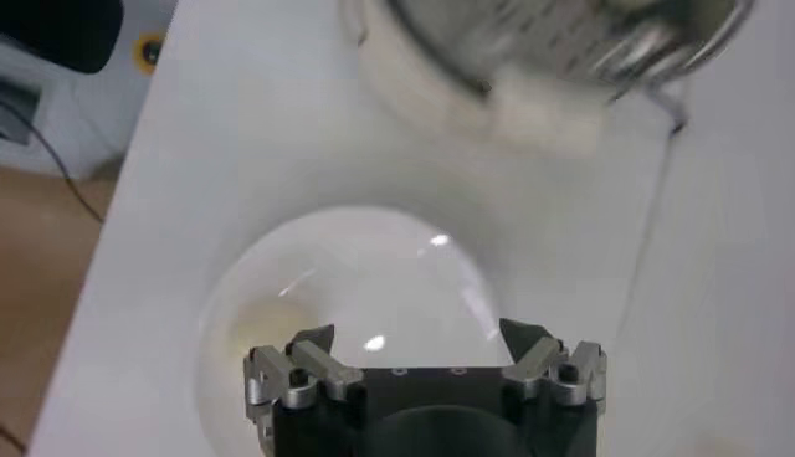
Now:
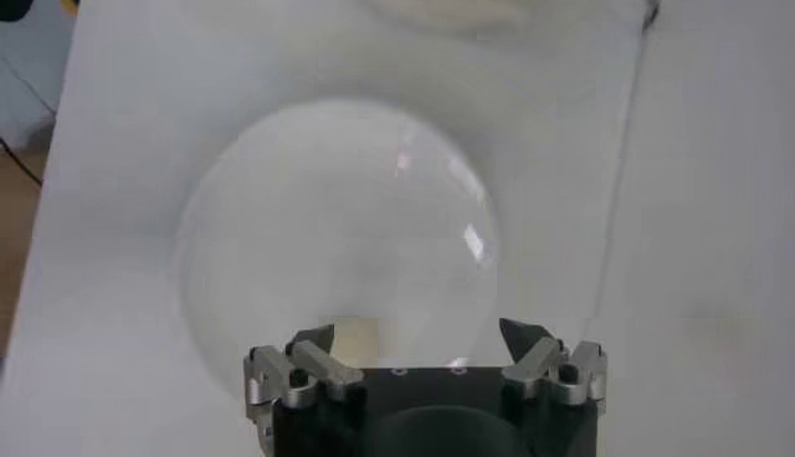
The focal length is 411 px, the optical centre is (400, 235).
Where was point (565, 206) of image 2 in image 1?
[573, 310]
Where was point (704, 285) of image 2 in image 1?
[707, 418]
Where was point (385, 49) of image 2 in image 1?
[407, 156]
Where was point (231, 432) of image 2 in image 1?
out of view
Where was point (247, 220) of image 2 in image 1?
[262, 312]
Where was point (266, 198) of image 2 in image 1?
[281, 292]
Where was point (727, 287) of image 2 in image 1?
[729, 427]
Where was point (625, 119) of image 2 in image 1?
[643, 227]
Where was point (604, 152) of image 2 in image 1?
[618, 258]
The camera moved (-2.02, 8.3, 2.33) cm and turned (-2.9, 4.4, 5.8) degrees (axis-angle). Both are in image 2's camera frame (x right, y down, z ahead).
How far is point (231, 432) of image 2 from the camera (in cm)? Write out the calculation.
Match in image 1: out of view, so can't triangulate
Depth by eye ≈ 38.0 cm
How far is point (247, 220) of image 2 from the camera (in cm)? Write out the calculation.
Match in image 1: (262, 312)
Lens distortion: small
Without the rotation = (262, 312) rotated by (2.9, -4.4, -5.8) degrees = (235, 308)
Shift in y = 308 - 220 = 88 px
Pixels from centre = 308 - 235 = 73 px
Depth = (focal length · move down - pixels from centre · move ahead) / shift = (411 · 8.3 - 73 · 2.33) / 88 = (3411.3 - 170.09) / 88 = 3241.21 / 88 = 36.8 cm
